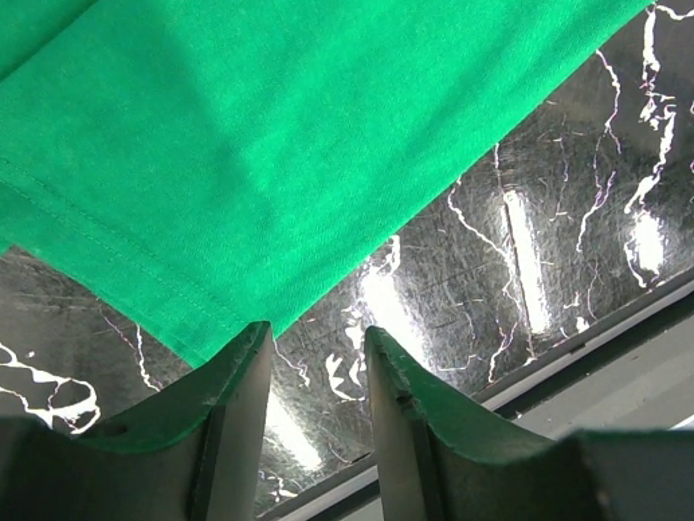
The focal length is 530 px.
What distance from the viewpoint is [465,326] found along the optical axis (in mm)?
270

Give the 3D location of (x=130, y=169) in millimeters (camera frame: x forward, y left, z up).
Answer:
(165, 70, 29)

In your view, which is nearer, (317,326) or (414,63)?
(414,63)

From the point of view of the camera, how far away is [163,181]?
17.1 centimetres

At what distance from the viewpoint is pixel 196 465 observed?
2.76 inches

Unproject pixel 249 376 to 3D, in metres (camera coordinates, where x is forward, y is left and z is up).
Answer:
(0.111, 0.021, -0.025)

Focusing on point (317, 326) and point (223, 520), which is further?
point (317, 326)

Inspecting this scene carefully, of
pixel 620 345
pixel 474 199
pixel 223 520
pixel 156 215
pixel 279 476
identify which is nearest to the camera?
pixel 223 520

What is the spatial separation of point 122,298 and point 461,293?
154 mm

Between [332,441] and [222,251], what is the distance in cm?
13.8

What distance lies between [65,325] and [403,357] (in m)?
0.14

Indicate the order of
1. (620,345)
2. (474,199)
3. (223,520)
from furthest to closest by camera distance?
(620,345) → (474,199) → (223,520)

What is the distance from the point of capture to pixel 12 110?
0.469 ft

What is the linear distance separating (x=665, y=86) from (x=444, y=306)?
0.451 feet

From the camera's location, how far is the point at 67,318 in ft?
0.62

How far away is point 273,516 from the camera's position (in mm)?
297

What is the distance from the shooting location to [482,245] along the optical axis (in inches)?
9.65

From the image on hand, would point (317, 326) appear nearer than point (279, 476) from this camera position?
Yes

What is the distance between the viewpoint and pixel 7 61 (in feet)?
0.46

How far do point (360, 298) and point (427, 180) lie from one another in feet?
0.20

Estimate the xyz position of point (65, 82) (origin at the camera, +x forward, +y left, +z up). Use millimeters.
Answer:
(145, 81, 51)

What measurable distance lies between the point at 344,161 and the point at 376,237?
35 mm

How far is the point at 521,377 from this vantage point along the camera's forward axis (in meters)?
0.31
